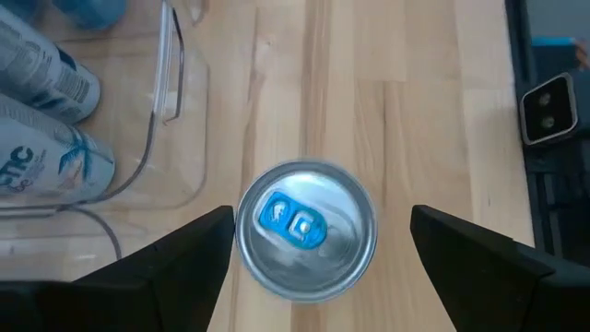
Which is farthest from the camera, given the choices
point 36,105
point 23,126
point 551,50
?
point 551,50

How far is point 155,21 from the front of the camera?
0.293 m

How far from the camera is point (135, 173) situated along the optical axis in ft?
0.846

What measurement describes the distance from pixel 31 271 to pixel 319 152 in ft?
0.841

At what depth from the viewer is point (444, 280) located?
0.289 ft

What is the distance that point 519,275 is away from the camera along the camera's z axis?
0.061m

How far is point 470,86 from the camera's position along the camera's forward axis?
263mm

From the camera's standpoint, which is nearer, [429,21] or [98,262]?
[98,262]

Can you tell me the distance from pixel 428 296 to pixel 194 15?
12.87 inches

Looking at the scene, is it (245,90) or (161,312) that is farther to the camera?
(245,90)

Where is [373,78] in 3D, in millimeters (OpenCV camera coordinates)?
(69, -81, 268)

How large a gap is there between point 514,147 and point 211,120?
10.29 inches

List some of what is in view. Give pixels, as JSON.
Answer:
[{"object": "lone can", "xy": [306, 229]}]

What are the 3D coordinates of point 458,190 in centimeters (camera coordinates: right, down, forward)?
(13.2, 1.7, 24.3)

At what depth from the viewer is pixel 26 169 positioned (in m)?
0.173

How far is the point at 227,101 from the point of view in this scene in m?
0.270

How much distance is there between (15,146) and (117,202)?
0.099 metres

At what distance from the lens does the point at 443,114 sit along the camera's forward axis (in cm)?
25.8
